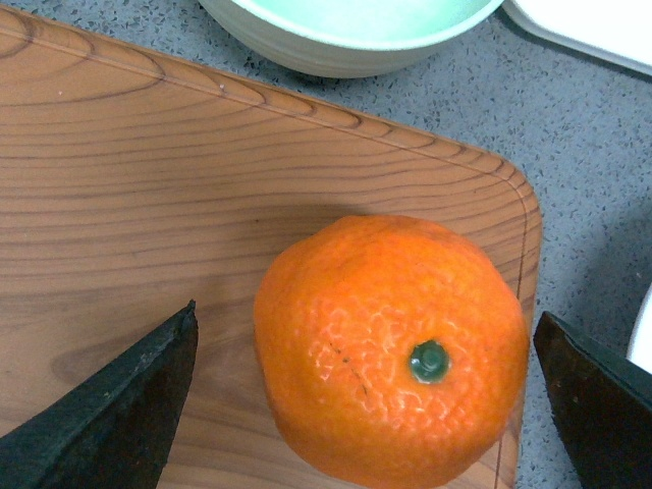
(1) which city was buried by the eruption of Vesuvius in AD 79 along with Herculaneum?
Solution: Pompeii was buried in that eruption.
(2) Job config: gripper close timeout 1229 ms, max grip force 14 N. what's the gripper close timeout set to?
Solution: The gripper close timeout is 1229 ms.
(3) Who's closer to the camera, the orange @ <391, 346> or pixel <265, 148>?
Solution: the orange @ <391, 346>
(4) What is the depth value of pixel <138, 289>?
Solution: 14.0 cm
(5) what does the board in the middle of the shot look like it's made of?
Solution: It looks like wood, or something with a wood-grain finish.
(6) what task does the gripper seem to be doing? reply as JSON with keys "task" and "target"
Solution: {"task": "seems to be picking up or placing", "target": "orange citrus fruit"}
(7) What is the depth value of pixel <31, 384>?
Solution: 12.9 cm
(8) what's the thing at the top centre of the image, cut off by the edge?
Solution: It looks like a pale green bowl.
